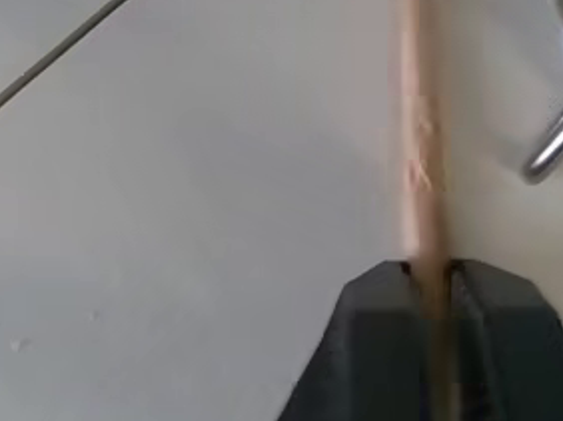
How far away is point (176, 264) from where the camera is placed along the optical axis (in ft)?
0.391

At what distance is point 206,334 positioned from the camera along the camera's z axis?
0.381 feet

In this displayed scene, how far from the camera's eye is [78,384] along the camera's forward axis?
0.383 feet

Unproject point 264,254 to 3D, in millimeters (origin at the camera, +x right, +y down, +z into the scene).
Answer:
(-2, 6, 117)

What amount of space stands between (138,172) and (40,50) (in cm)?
2.7

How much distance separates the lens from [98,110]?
0.127 metres

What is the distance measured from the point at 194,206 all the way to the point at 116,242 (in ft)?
0.042

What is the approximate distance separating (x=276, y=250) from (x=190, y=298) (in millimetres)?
14

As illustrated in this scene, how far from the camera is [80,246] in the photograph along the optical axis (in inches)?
4.80

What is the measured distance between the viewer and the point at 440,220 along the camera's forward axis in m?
0.112

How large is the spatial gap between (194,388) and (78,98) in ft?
0.161

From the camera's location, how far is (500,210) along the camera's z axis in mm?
113

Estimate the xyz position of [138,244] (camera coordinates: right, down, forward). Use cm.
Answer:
(-2.1, 0.5, 12.1)

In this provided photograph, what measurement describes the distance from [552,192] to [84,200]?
70mm

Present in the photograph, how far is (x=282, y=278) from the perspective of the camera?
0.116 m

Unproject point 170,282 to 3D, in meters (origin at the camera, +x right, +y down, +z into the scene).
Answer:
(-0.016, 0.011, 0.119)

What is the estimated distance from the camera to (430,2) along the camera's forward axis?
12.3cm

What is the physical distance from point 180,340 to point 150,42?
0.048 metres
